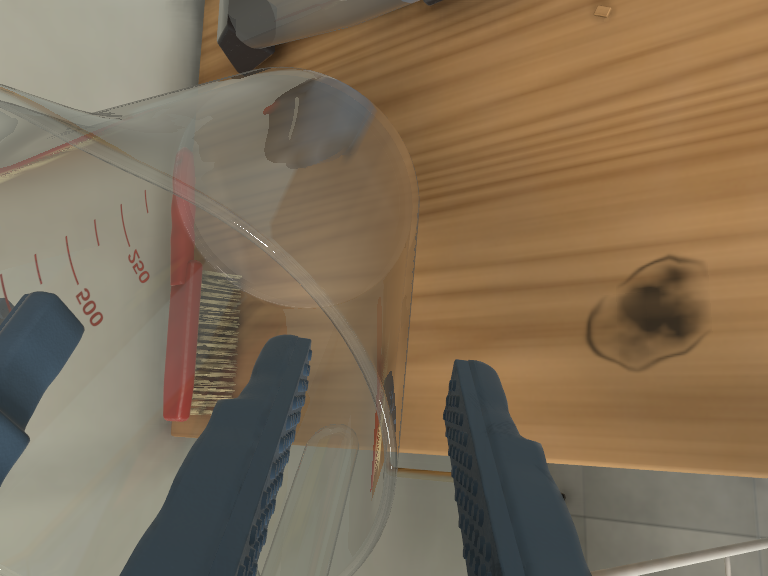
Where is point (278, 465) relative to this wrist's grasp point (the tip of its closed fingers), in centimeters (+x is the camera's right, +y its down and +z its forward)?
(-1.8, 0.9, -5.1)

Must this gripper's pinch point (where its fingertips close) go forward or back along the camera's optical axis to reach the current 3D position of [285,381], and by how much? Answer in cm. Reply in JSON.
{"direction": "back", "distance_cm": 2.8}

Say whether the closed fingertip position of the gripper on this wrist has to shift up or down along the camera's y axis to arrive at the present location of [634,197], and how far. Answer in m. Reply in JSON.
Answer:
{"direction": "up", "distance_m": 0.088}

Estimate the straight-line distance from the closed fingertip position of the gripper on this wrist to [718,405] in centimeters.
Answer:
32.8

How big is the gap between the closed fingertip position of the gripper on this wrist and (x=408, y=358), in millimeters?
389

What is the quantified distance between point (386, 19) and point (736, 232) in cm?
38.5

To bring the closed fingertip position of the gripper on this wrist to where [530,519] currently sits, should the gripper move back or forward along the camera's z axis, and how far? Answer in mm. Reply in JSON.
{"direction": "back", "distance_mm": 64}

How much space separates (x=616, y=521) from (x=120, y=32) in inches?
46.76

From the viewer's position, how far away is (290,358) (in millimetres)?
150

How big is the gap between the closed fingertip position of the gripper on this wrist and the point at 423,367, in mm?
380

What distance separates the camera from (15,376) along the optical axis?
0.16 m

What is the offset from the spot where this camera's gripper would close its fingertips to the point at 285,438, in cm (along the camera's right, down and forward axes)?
(-1.8, 0.6, -4.3)

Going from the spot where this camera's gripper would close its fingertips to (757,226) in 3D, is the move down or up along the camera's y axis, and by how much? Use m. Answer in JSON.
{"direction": "up", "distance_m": 0.063}

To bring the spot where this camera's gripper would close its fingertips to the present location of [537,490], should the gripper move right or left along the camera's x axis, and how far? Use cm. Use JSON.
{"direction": "right", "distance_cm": 2.8}

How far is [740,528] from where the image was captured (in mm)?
1139

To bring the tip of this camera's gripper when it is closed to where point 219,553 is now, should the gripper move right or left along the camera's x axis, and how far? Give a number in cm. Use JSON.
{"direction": "left", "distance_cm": 2.1}

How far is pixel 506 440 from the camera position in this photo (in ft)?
0.41

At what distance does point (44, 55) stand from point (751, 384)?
0.71 meters

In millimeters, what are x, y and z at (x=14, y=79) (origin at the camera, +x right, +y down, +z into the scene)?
(-368, -208, 642)

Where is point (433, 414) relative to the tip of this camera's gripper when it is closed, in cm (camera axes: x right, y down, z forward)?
(4.2, 8.1, 36.3)
